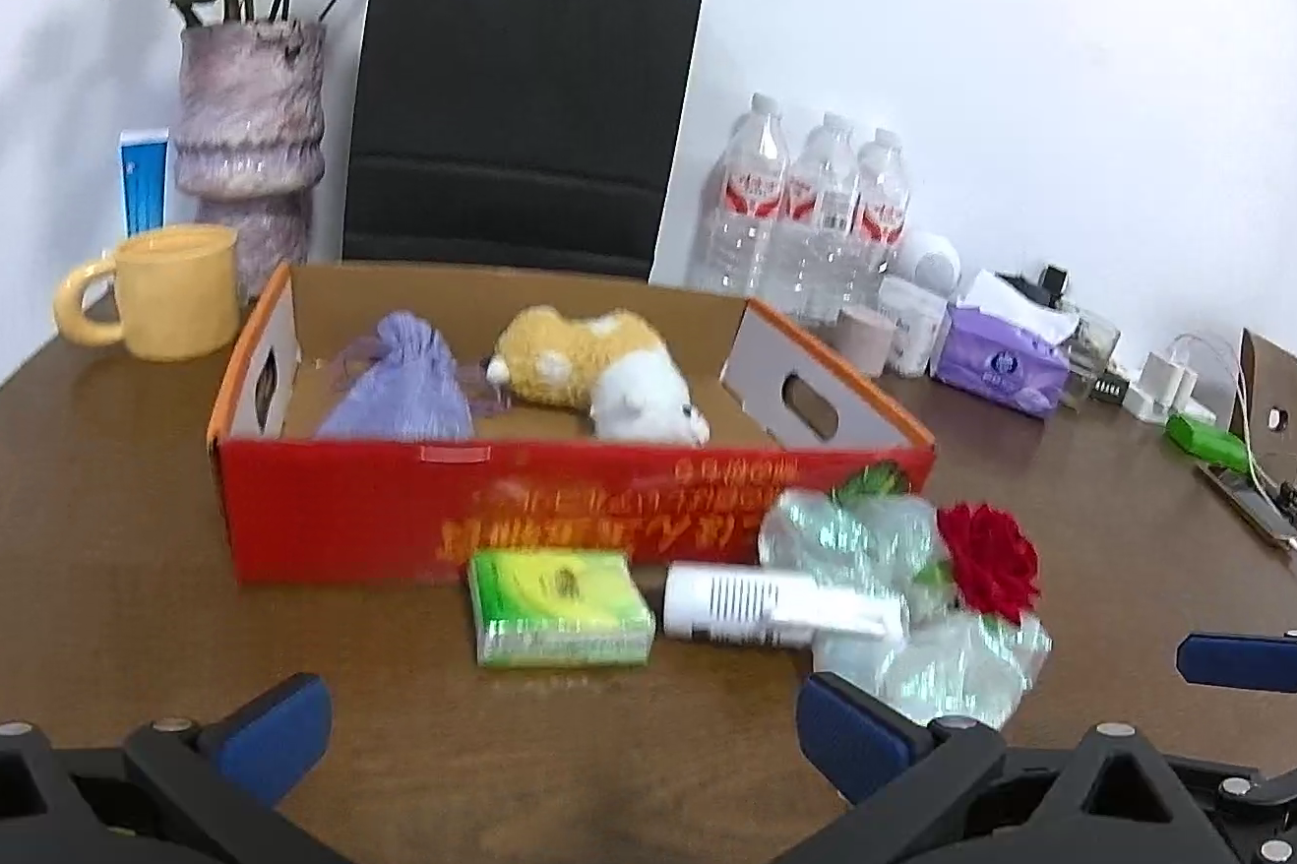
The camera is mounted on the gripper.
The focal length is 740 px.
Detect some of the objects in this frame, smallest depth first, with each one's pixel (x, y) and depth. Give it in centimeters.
red wrapped flower: [995, 567]; 27.2 cm
green square box: [532, 608]; 27.2 cm
white cylindrical tube: [702, 601]; 28.4 cm
purple drawstring pouch: [411, 388]; 39.3 cm
plush toy: [615, 368]; 41.3 cm
yellow mug: [175, 290]; 43.2 cm
red cardboard box: [783, 410]; 46.4 cm
marbled ceramic vase: [248, 135]; 48.2 cm
purple tissue pack: [978, 352]; 62.0 cm
clear plastic water bottle: [756, 155]; 62.2 cm
clear plastic water bottle: [885, 188]; 64.9 cm
clear plastic water bottle: [809, 272]; 70.0 cm
white cylindrical tube: [1160, 378]; 70.8 cm

